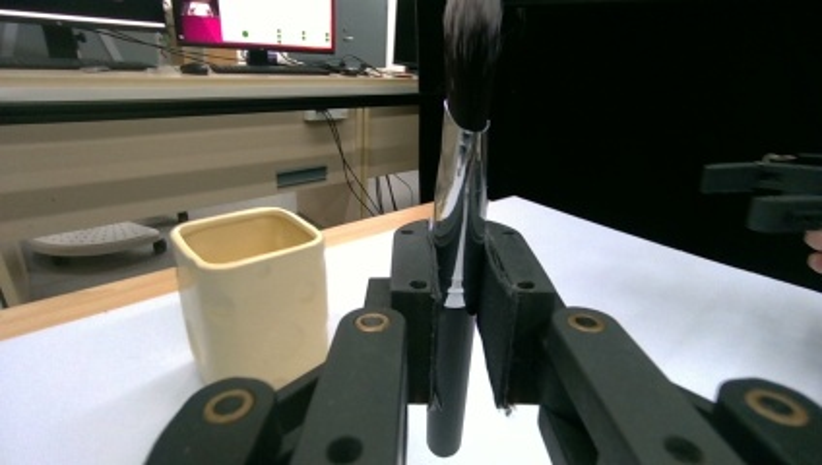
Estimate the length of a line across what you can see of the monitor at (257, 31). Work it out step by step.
Physical size ≈ 61.1 cm
Edges: (175, 31), (334, 31)
Size in pixels = 334 - 175 = 159 px
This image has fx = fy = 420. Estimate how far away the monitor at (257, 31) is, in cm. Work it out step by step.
Depth = focal length · physical size / size in pixels = 420 · 61.1 / 159 = 161.4 cm
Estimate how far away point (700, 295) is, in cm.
44.8
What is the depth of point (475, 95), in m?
0.078
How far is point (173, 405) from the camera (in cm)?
27.5
